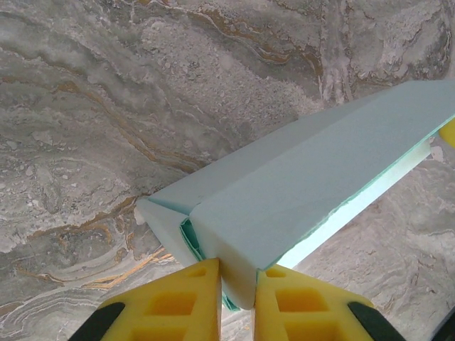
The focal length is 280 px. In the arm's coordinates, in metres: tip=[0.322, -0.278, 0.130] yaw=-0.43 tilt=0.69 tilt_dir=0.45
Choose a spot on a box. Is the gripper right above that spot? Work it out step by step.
Box: at (313, 178)
Going straight down, the gripper lands at: (234, 275)
Offset right in the image ≈ 0.025 m
Offset up in the image ≈ 0.032 m
Image right, in the arm's axes = (cos(yaw), sin(yaw)) = (cos(-0.43), sin(-0.43)) = (0.909, -0.417)
Image up, in the arm's axes = (-sin(yaw), cos(yaw)) = (0.417, 0.909)
Move = offset right · image right + offset up · image up = 0.025 · (0.909, -0.417) + 0.032 · (0.417, 0.909) = (0.036, 0.019) m
New position = tip + move = (0.322, -0.278) + (0.036, 0.019) = (0.358, -0.259) m
Length of the move = √(0.036² + 0.019²) = 0.041 m
Lined up (within 0.02 m)? 0.041 ≥ 0.02, so no
